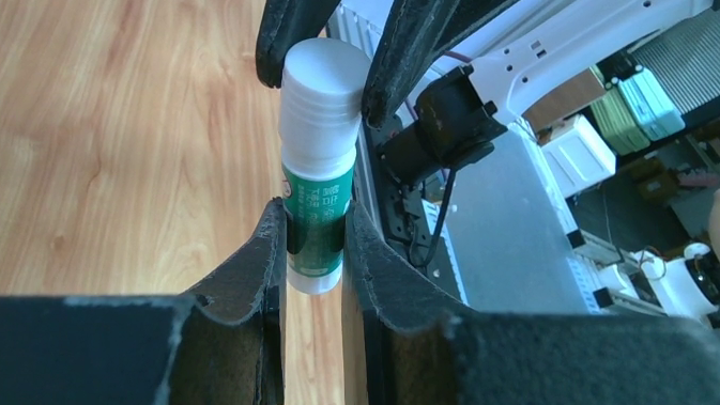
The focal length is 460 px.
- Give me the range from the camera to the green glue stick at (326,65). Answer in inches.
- About 3.9 in from the camera.
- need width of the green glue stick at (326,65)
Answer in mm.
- Approximately 17 mm.
